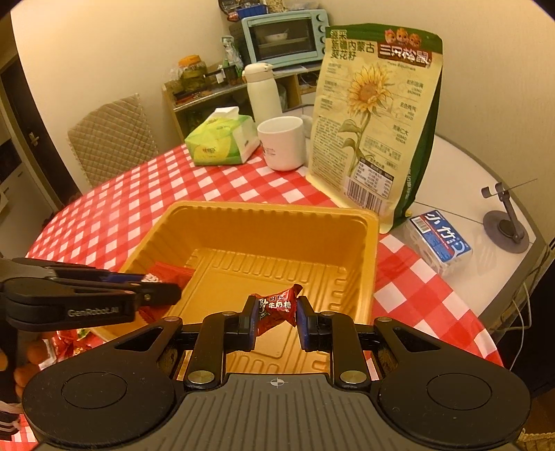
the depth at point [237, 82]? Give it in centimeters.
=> Maybe 105.6 centimeters.
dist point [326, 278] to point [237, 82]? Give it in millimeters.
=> They're about 1121 millimeters apart.
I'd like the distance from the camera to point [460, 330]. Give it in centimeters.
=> I'd estimate 20.7 centimeters.
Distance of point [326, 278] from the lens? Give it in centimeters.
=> Depth: 29.6 centimeters.
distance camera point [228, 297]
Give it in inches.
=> Roughly 12.0 inches from the viewpoint.
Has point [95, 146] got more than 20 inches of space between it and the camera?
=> yep
